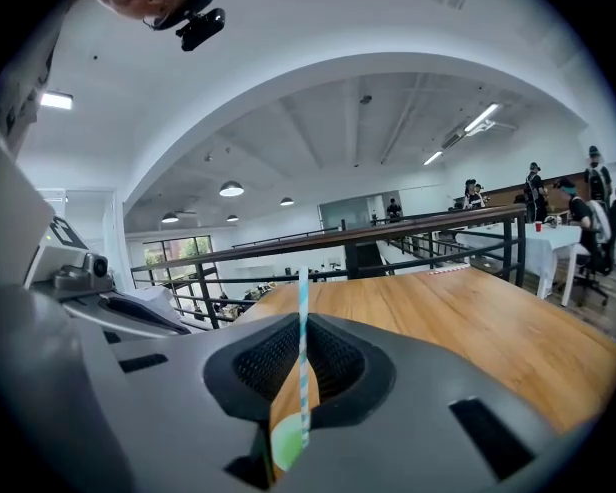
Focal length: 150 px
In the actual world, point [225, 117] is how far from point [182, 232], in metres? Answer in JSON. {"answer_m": 6.058}
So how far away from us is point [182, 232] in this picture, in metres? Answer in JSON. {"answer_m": 5.135}
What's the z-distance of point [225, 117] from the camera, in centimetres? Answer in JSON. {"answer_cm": 99.3}
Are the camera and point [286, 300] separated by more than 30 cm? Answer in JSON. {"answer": true}
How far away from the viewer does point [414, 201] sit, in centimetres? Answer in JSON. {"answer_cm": 520.7}
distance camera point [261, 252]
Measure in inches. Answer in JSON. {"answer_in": 38.6}
